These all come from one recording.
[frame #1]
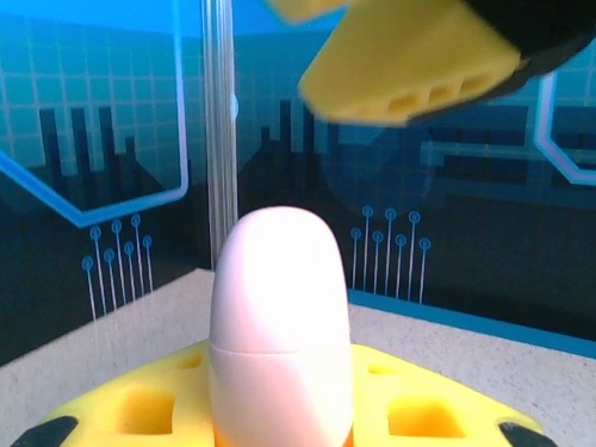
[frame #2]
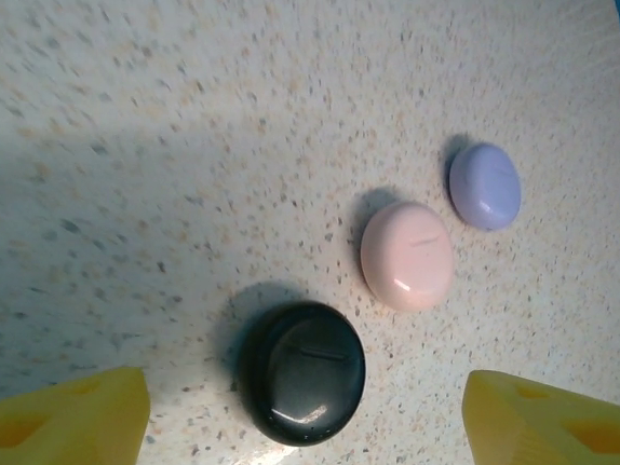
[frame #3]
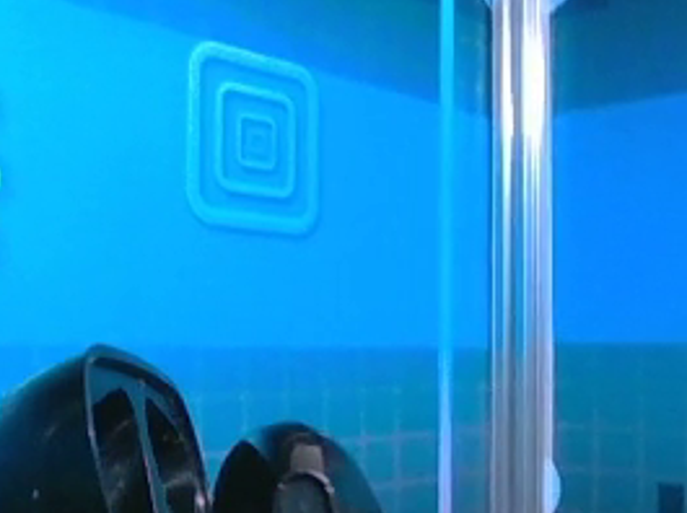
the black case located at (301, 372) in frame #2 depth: 14 centimetres
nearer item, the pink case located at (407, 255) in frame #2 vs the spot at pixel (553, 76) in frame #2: the pink case located at (407, 255) in frame #2
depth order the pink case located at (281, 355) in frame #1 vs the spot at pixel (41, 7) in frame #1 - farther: the spot at pixel (41, 7) in frame #1
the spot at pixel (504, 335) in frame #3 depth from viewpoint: 83 centimetres
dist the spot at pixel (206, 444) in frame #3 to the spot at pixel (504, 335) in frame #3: 31 centimetres
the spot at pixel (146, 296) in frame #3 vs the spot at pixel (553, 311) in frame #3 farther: the spot at pixel (553, 311) in frame #3
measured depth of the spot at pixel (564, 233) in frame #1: 61 centimetres
